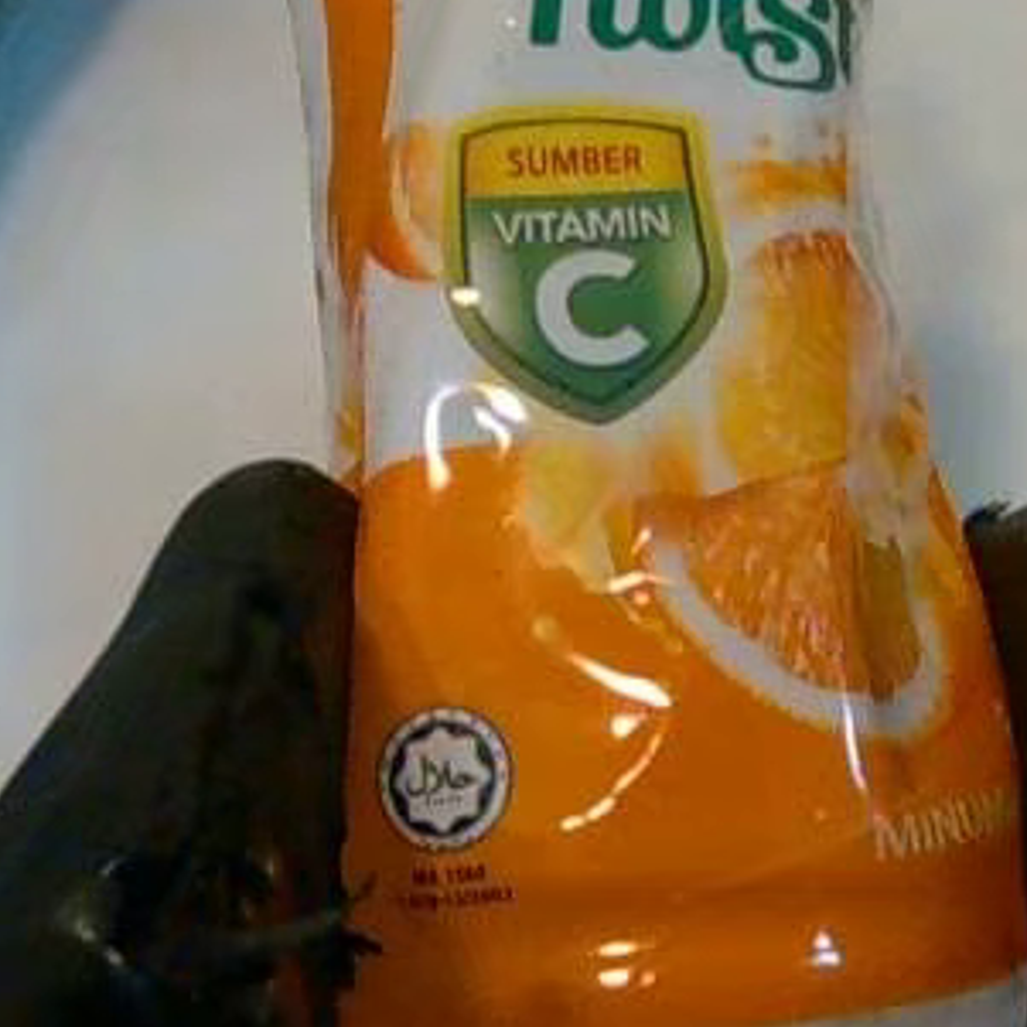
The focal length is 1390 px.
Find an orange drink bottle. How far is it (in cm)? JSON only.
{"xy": [643, 400], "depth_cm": 8.6}
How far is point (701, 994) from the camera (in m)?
0.073
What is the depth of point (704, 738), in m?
0.078
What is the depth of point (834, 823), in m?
0.076
